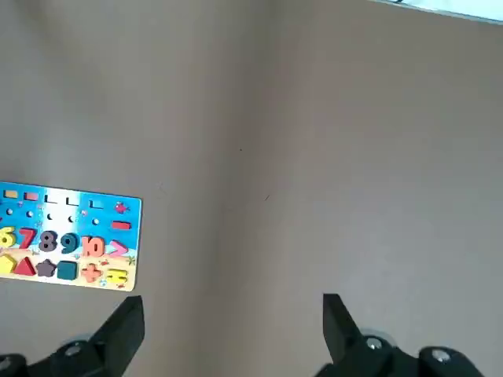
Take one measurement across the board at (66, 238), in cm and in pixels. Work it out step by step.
Actual span ≈ 17.8 cm
Edge pixels: (62, 283), (72, 190)
Apparent span = sqrt((72 - 62)^2 + (283 - 190)^2) = 94 px
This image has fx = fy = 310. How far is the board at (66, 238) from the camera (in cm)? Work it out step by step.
Depth = focal length * actual span / apparent span = 310 * 17.8 / 94 = 58.7 cm
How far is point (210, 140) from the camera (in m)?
0.56
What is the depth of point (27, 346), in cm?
58.3
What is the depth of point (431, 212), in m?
0.58
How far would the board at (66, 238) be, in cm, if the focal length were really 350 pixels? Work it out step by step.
Depth = focal length * actual span / apparent span = 350 * 17.8 / 94 = 66.3 cm
